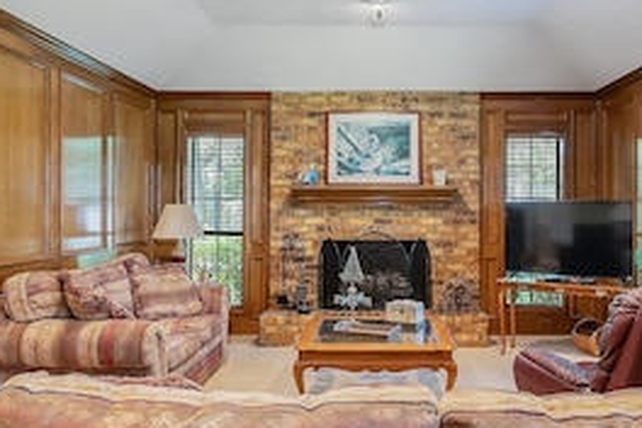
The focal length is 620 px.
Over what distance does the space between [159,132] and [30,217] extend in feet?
8.21

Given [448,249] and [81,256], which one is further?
[448,249]

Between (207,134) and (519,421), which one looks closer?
(519,421)

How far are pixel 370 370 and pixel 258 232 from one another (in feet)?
10.2

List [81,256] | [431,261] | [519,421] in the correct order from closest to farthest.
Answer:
[519,421] → [81,256] → [431,261]

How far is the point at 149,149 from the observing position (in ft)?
21.4

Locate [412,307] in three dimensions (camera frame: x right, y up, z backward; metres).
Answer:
(0.68, -0.67, -4.45)

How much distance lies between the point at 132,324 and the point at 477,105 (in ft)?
13.3

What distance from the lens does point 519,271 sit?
5875 millimetres

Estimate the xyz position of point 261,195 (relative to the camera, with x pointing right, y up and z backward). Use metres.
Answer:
(-0.57, 0.20, -6.50)

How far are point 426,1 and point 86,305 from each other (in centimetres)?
330

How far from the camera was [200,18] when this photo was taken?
5411 mm

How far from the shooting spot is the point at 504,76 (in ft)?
19.6

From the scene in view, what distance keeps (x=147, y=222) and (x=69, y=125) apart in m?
1.77

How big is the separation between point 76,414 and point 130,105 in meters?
5.18

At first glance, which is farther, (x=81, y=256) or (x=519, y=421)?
(x=81, y=256)

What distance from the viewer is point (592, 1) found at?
14.7 feet

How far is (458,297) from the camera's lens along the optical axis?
6211 mm

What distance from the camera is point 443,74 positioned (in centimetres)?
601

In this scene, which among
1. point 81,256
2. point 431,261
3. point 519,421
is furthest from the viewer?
point 431,261

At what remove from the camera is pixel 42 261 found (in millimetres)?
4481

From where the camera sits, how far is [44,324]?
3.64 m

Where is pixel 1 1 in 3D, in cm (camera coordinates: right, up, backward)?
(-183, 125, -378)
